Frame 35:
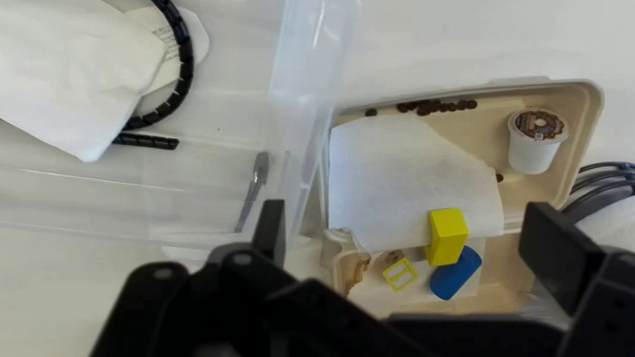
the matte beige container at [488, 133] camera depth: 41.7 cm
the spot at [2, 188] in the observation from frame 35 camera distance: 40.2 cm
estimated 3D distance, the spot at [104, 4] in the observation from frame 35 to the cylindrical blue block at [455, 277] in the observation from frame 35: 41.4 cm
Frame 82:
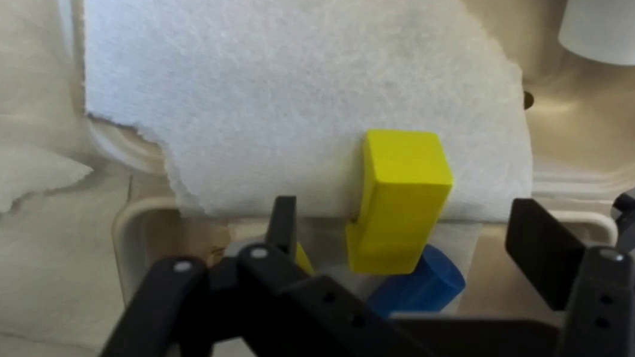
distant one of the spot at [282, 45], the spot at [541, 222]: the spot at [282, 45]
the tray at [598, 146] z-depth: 19.9 cm
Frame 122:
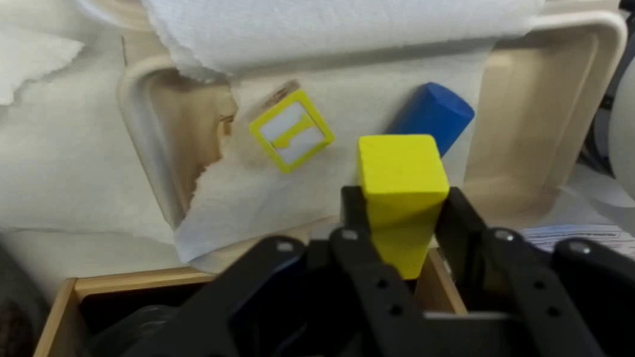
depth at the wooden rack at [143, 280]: 29.4 cm
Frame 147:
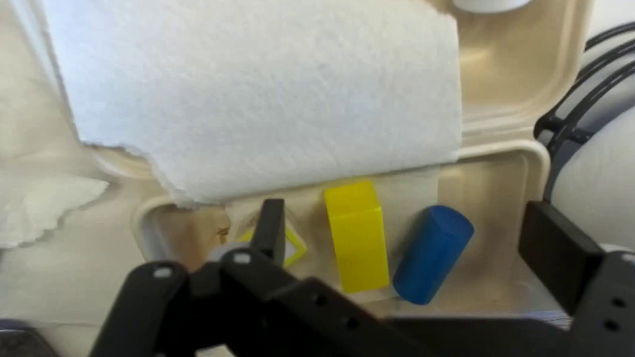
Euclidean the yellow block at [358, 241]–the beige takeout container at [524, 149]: 10.1 cm
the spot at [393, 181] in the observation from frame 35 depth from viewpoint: 41.9 cm
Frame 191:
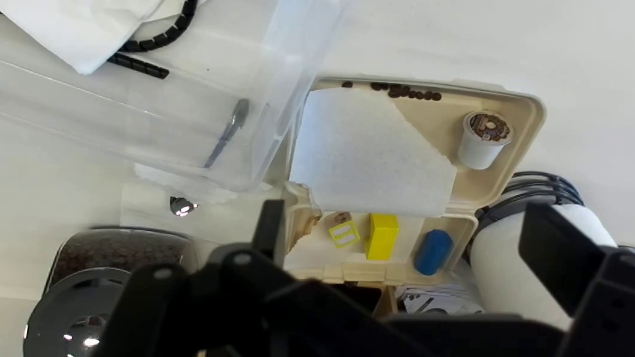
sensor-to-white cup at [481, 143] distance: 43.6 cm
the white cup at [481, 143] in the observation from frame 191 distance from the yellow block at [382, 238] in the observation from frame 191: 16.3 cm
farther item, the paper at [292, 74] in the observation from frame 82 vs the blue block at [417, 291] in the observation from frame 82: the blue block
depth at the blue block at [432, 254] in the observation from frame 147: 26.4 cm
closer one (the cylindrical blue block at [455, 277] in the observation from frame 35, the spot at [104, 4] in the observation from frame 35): the spot at [104, 4] in the observation from frame 35
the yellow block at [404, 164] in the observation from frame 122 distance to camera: 16.1 cm
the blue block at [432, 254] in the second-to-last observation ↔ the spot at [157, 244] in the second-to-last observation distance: 16.0 cm
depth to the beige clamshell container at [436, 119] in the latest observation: 46.2 cm
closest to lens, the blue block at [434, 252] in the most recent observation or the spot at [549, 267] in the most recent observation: the spot at [549, 267] in the most recent observation
